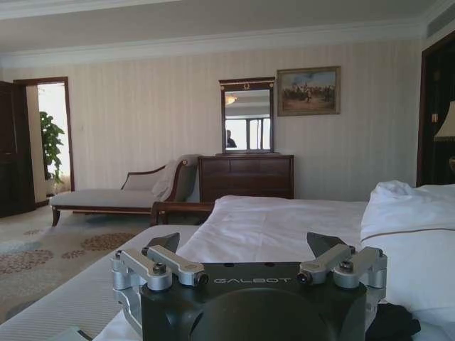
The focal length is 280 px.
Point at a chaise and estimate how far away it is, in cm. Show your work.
Pixel: (169, 182)
Edge pixels: (53, 219), (195, 176)
Span in the image = √((195 - 53)² + (219 - 176)²) = 148 px
Actual span ≈ 190.5 cm
Depth = focal length · actual span / span in the image = 280 · 190.5 / 148 = 360.4 cm
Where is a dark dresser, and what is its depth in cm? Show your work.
Pixel: (226, 174)
Edge pixels: (199, 178), (293, 174)
Span in the image = √((293 - 199)² + (178 - 174)²) = 94 px
Actual span ≈ 113.8 cm
Depth = focal length · actual span / span in the image = 280 · 113.8 / 94 = 339.0 cm
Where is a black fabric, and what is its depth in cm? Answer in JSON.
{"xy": [394, 323], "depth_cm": 49.4}
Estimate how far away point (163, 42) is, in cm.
383.5
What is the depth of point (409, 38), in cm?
336.3
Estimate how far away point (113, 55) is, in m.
3.963
